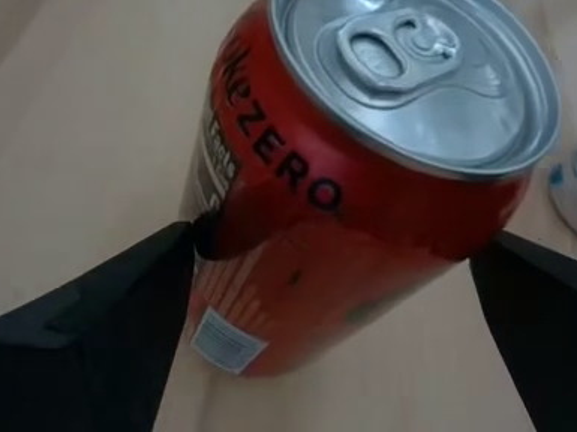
With respect to the gripper tips, the lateral displacement of the can seen at column 379, row 119 is 2 millimetres right.
Measured in the wrist cam image, the can seen at column 379, row 119's vertical distance from the end effector's aim line is 36 millimetres up.
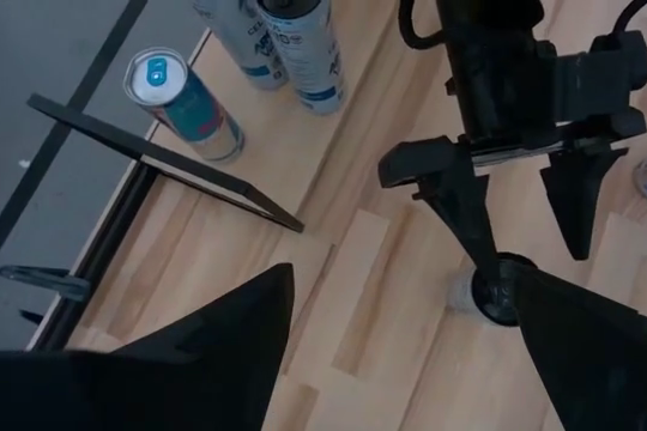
With respect to the gripper tips, the lateral displacement of the tall blue canned beverage seen at column 318, row 95 is 72 millimetres left.
Measured in the wrist cam image, the can seen at column 165, row 89's vertical distance from the end effector's aim line is 48 millimetres up.
